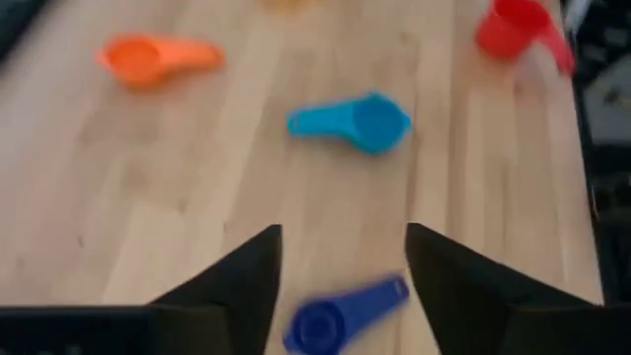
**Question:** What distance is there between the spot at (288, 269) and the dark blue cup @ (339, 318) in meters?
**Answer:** 0.067

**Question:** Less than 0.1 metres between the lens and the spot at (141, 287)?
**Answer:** no

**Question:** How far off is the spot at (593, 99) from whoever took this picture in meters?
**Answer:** 0.433

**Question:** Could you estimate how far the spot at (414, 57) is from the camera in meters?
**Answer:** 0.426

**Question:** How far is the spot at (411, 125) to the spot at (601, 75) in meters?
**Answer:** 0.307

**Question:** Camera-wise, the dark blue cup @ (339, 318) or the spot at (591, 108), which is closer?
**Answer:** dark blue cup @ (339, 318)

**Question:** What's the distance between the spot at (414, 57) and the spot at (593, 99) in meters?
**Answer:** 0.253

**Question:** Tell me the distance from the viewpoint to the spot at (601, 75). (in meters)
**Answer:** 0.449

